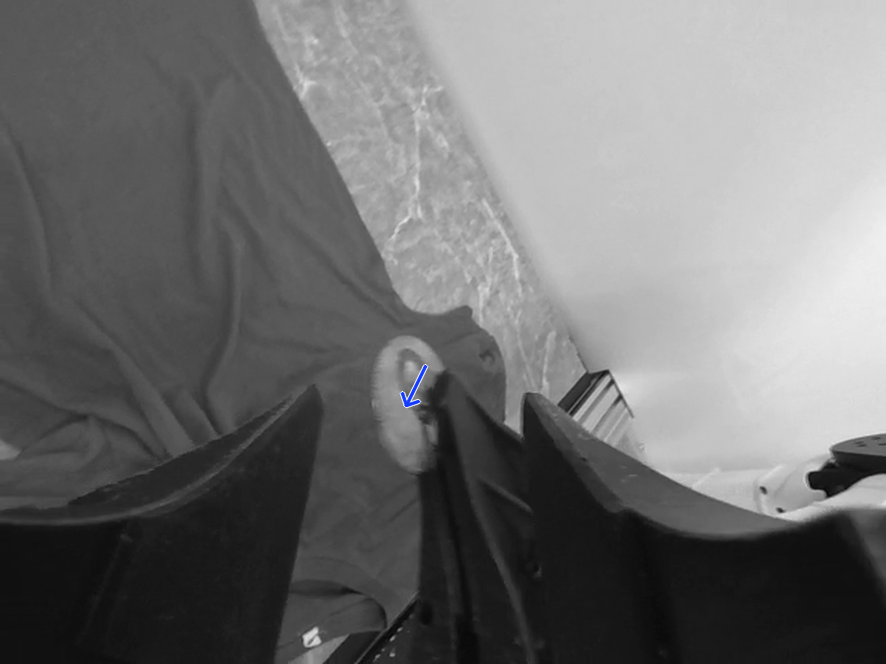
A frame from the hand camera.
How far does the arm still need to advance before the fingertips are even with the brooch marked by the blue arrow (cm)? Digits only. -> 1
